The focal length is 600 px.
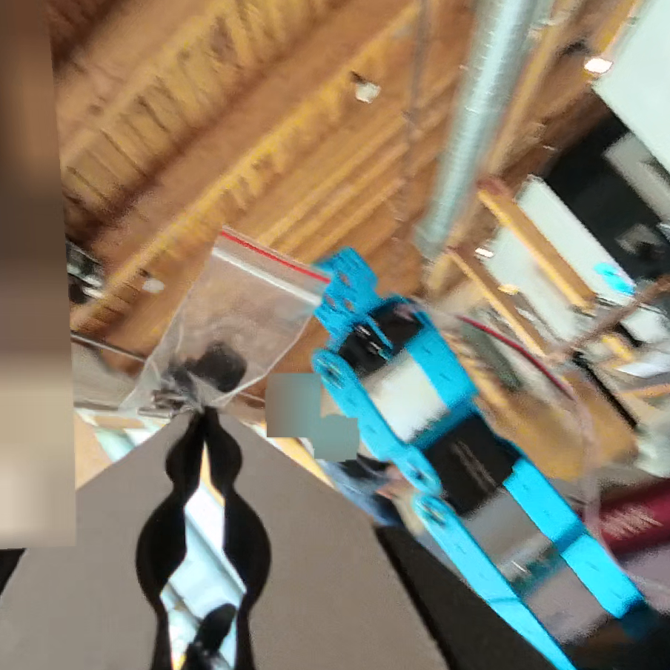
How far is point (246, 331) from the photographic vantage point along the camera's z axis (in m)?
0.156

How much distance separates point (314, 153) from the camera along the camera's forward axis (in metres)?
5.155

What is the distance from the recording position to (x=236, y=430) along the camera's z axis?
11.8cm

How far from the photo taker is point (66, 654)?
0.202 ft

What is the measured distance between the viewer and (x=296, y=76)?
3.951m

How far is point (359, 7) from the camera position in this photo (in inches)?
157.60

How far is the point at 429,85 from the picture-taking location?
5208mm

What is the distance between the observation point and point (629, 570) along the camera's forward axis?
594 mm

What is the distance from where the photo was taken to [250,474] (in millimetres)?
104
